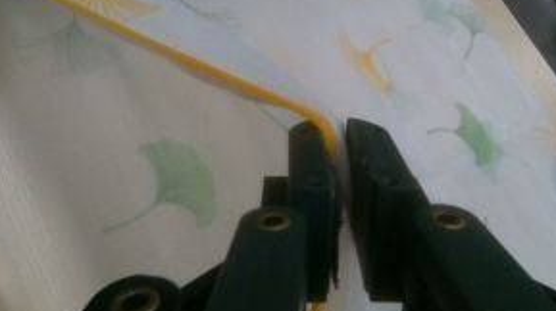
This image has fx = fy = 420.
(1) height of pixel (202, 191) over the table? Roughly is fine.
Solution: Its height is 0.00 m.
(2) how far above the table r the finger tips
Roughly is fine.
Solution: The tips are 0.13 m up.
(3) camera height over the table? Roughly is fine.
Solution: The camera is at 0.22 m.
